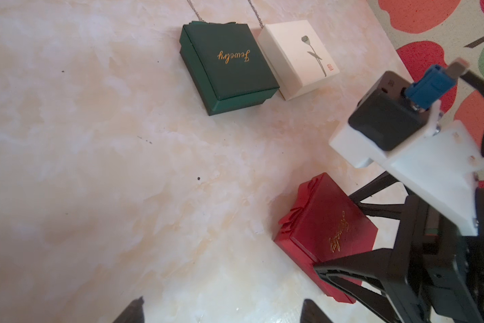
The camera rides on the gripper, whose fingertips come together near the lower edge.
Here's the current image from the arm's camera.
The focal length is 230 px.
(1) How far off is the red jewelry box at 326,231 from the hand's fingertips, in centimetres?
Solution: 15 cm
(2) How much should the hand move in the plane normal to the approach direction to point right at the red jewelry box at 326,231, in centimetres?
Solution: right: 10 cm, then down: 5 cm
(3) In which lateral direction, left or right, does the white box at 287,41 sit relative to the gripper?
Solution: right
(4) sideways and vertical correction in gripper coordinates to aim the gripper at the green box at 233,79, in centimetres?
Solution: right: 1 cm, then up: 7 cm
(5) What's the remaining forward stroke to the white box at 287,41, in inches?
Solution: 11 in
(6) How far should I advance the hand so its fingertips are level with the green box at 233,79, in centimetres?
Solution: 19 cm
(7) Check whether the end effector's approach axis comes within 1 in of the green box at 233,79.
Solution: no
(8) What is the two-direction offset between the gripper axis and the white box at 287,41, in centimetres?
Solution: right: 8 cm, then up: 10 cm
